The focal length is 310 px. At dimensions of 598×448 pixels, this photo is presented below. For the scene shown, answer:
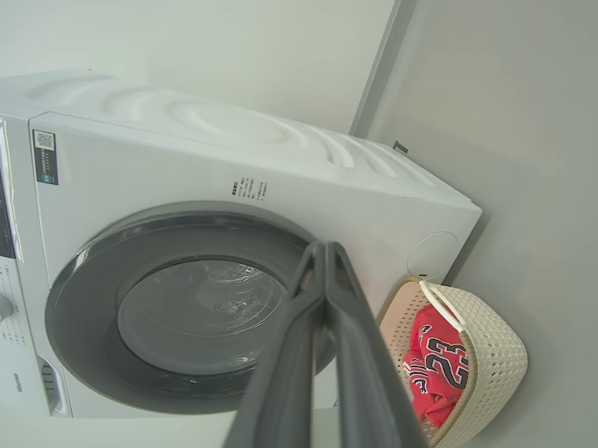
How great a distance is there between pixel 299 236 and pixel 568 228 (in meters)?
0.374

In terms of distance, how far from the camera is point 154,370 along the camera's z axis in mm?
568

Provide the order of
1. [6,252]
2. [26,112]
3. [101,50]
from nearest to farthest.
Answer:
[26,112] < [6,252] < [101,50]

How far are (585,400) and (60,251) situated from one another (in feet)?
2.247

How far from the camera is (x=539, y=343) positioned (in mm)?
411

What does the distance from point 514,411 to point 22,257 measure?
2.334 feet

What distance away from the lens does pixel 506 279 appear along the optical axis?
48.1cm

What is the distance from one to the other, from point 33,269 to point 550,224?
725mm

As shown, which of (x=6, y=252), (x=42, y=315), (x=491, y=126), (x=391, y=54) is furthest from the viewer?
(x=391, y=54)

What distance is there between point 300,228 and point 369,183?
0.118m

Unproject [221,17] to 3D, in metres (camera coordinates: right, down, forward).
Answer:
(-0.194, -0.517, 0.762)

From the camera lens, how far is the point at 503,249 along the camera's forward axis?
0.495m

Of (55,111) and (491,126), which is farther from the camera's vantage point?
(491,126)

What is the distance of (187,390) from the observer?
0.569 meters

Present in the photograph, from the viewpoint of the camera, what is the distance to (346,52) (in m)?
0.854

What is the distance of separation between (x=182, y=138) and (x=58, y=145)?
0.130 metres

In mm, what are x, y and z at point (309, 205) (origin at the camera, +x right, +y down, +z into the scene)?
(15, -26, 434)

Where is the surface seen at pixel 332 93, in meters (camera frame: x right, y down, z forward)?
(0.098, -0.389, 0.911)

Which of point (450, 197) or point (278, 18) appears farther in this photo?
point (278, 18)

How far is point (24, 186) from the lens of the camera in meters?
0.355

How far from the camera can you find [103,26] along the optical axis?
0.731 meters

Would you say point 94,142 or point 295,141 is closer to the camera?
point 94,142

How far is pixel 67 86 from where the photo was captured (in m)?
0.473
